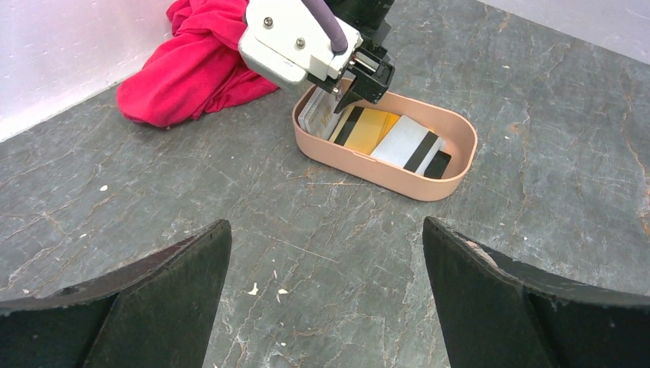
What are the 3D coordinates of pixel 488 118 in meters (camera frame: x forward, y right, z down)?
(0.412, 0.198, -0.083)

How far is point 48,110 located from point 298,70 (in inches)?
16.07

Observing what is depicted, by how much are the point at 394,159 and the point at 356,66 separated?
0.453ft

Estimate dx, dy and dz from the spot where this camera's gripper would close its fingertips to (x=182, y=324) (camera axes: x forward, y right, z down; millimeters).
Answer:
(-51, -42, 23)

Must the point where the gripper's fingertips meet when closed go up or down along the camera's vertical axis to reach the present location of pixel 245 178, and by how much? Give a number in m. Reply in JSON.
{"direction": "up", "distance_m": 0.026}

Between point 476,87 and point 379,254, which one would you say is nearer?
point 379,254

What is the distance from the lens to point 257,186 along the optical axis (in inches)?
13.80

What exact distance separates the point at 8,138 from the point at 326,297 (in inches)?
16.47

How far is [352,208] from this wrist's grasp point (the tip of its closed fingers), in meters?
0.189

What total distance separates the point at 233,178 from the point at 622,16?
604 millimetres

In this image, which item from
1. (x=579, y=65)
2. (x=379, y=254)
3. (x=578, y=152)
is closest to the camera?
(x=379, y=254)

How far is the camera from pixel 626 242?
316mm

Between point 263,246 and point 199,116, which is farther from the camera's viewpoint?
point 199,116

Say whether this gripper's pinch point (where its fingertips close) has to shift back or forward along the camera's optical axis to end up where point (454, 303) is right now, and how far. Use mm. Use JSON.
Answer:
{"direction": "back", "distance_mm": 39}

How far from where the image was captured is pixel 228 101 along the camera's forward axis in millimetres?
416

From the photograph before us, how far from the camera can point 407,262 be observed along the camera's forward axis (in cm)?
30.3

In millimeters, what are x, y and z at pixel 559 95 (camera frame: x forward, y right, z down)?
(439, 306, -120)

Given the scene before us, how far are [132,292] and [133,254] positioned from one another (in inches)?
10.76

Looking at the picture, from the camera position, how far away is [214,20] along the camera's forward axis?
0.365m

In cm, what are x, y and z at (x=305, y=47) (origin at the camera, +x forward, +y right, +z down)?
(18.1, -1.4, -7.5)

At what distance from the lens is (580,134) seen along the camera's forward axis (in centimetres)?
39.7

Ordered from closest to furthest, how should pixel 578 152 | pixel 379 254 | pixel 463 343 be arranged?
pixel 463 343
pixel 379 254
pixel 578 152

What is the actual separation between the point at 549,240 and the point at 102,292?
36.0cm

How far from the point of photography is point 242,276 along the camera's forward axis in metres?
0.296

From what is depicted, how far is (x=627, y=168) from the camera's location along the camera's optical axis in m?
0.369

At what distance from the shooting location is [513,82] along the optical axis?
0.454m

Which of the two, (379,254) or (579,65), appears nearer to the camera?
(379,254)
